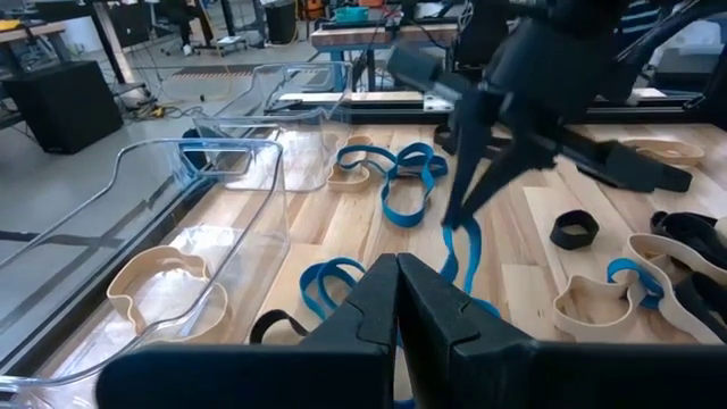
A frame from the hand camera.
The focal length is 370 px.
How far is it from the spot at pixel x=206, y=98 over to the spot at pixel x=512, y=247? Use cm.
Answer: Approximately 395.9 cm.
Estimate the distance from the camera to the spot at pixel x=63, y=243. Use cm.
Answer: The camera is 184.5 cm from the spot at pixel x=63, y=243.
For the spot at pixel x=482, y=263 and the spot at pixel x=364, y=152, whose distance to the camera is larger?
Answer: I'd go with the spot at pixel x=364, y=152.
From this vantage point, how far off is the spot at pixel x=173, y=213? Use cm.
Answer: It's 43.0 cm away.
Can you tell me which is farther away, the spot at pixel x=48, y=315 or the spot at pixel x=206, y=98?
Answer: the spot at pixel x=206, y=98
